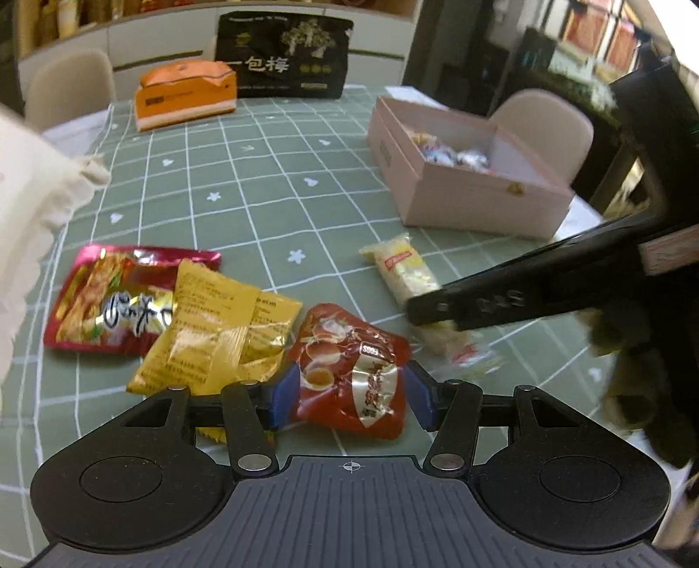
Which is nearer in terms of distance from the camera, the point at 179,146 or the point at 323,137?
the point at 179,146

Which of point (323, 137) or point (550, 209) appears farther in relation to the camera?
point (323, 137)

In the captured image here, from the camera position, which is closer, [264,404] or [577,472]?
[577,472]

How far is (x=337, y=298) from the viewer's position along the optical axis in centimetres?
23.0

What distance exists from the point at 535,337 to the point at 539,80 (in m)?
2.296

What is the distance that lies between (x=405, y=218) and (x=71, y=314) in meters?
0.287

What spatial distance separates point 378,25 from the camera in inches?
42.05

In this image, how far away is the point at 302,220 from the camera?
0.278 meters

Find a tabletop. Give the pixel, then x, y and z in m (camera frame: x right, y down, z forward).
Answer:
(271, 184), at (-0.079, -0.104, 0.310)

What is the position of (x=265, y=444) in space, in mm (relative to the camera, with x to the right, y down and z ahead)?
(-19, 35, 67)

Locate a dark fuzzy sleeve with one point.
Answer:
(673, 430)

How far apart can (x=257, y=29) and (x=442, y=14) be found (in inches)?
116.94

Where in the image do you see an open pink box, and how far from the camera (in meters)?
[462,192], 0.277 meters

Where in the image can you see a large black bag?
[283, 55]

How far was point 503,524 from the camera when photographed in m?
0.041

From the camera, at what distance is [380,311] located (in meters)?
0.228

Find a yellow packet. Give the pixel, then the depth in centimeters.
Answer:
[219,331], 16.2 centimeters

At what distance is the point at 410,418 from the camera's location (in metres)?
0.178

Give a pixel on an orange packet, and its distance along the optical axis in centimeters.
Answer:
(186, 94), 36.4 centimeters

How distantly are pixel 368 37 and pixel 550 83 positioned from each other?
1.349 meters

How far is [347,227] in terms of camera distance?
0.284 metres

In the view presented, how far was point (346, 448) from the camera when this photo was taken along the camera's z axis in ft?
0.528

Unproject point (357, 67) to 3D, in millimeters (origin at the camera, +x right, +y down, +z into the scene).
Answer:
(31, -965, 1195)
